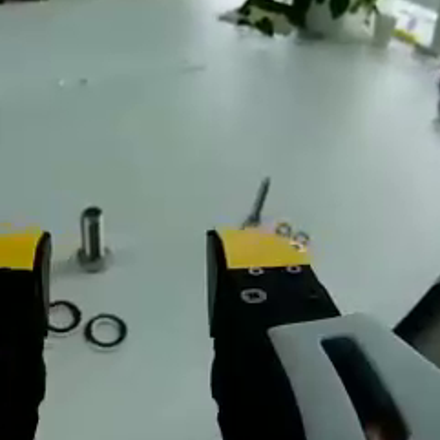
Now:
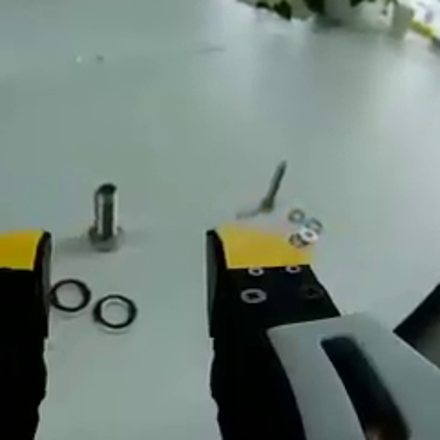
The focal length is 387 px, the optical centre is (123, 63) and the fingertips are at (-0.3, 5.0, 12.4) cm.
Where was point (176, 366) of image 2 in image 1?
[169, 382]
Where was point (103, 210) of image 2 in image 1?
[89, 232]
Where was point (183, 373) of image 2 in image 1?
[177, 389]
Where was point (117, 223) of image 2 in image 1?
[104, 244]
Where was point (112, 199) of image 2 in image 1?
[98, 222]
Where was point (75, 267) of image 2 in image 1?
[65, 288]
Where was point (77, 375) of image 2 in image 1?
[71, 392]
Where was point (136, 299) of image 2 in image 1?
[126, 319]
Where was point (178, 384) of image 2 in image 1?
[172, 401]
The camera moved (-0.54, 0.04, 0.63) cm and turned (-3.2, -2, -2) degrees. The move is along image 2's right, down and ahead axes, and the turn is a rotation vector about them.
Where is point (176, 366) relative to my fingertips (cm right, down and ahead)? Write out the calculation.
In image 1: (169, 382)
Lens distortion: too large to triangulate
Estimated depth ≈ 21.5 cm
Right of the camera ≈ 3.8 cm
Down from the camera ≈ 21.9 cm
Offset = (right, down, depth) − fingertips = (3.8, 21.9, 21.5) − (-0.3, 5.0, 12.4) = (4.1, 16.9, 9.1) cm
If I closed now, would that point be between the fingertips? no
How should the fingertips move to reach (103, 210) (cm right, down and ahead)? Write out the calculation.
In image 1: (89, 232)
Lens distortion: too large to triangulate
Estimated depth ≈ 30.1 cm
Right of the camera ≈ -1.7 cm
Down from the camera ≈ 12.1 cm
Offset = (right, down, depth) − fingertips = (-1.7, 12.1, 30.1) − (-0.3, 5.0, 12.4) = (-1.4, 7.1, 17.7) cm
If I closed now, would that point be between the fingertips? no
